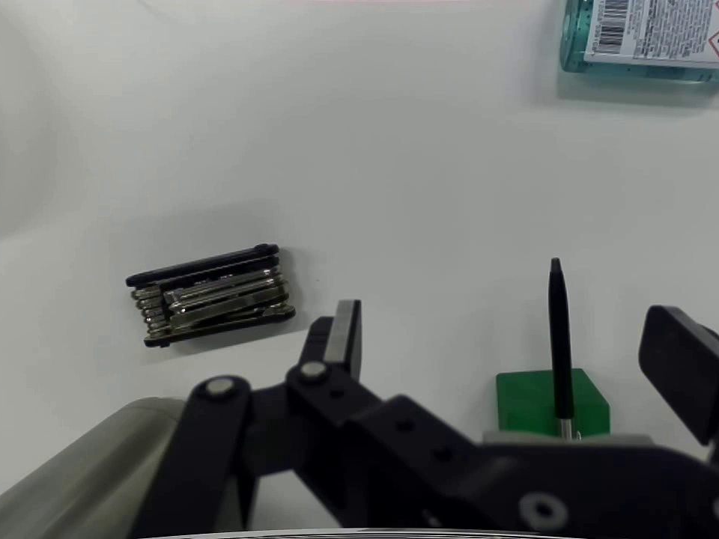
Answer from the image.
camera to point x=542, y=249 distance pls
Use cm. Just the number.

28.4

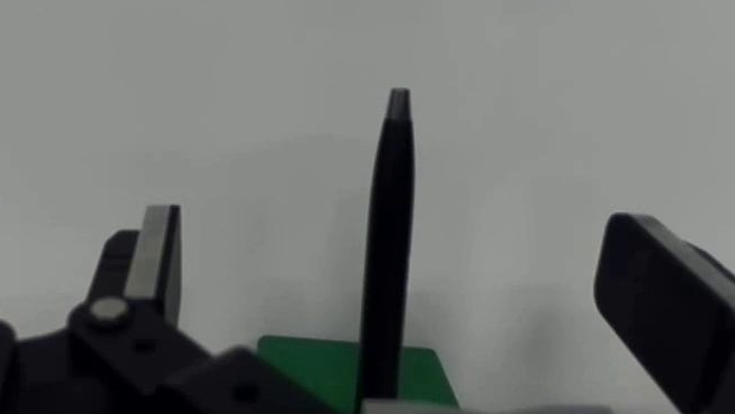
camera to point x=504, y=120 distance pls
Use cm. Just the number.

21.3

